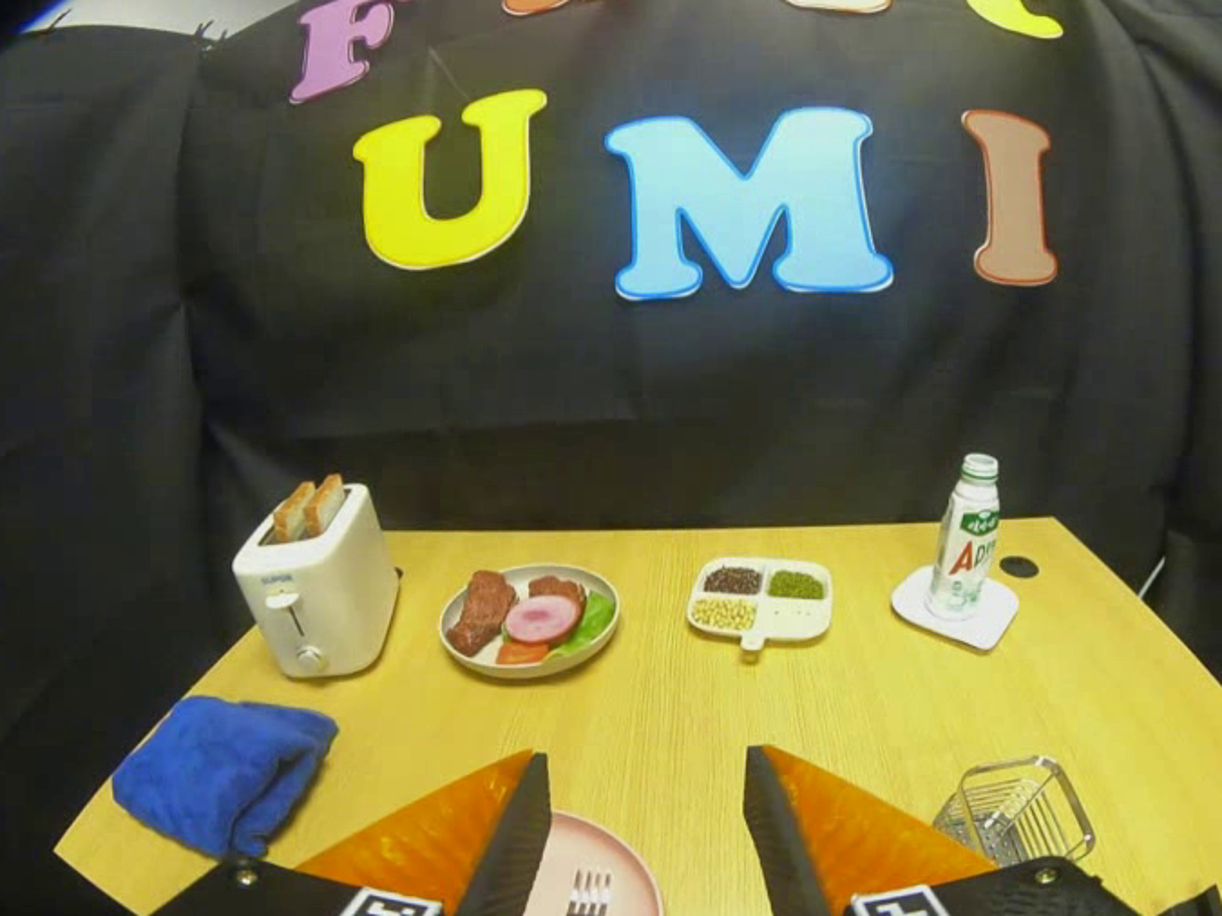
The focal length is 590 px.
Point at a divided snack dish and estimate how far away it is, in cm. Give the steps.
Pixel: (735, 610)
Edges: (689, 598), (832, 611)
Apparent span = √((832 − 689)² + (611 − 598)²) = 144 px
Actual span ≈ 16.4 cm
Depth = focal length × actual span ÷ apparent span = 590 × 16.4 ÷ 144 = 67.2 cm
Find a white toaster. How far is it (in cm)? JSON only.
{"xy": [317, 583], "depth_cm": 50.8}
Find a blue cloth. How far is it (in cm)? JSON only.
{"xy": [212, 782], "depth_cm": 31.9}
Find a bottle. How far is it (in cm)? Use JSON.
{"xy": [969, 524], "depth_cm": 56.8}
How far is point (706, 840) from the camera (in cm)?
36.4
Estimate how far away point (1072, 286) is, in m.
0.68
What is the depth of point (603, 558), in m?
0.82
